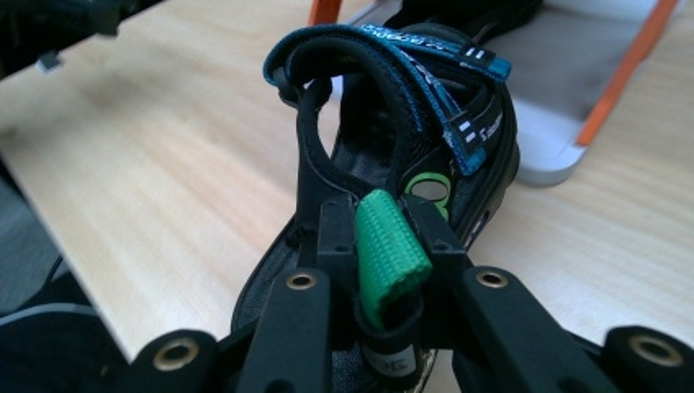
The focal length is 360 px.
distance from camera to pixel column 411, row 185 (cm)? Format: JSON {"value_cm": 12.5}
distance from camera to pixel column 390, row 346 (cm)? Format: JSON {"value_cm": 6.9}
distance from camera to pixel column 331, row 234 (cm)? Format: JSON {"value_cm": 8.2}
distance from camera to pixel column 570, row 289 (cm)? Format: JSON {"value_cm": 17.0}
